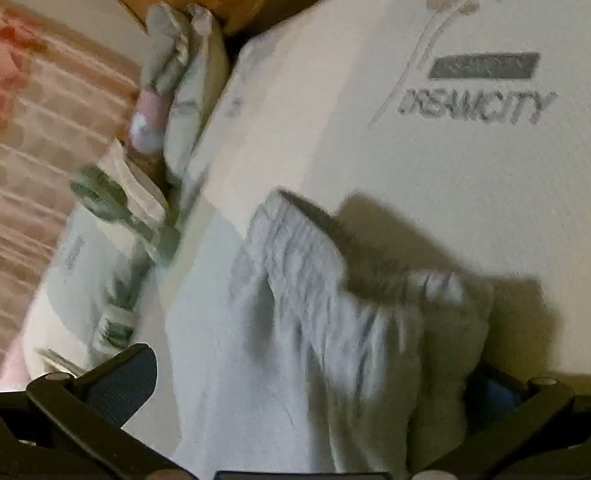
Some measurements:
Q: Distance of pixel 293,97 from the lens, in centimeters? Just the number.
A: 44.8
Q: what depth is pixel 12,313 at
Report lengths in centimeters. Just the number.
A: 233.2
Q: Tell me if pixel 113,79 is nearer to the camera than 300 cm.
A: yes
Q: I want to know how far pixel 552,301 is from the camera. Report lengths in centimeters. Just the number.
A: 12.2
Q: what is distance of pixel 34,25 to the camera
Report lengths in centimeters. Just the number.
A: 200.4
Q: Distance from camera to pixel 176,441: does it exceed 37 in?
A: no
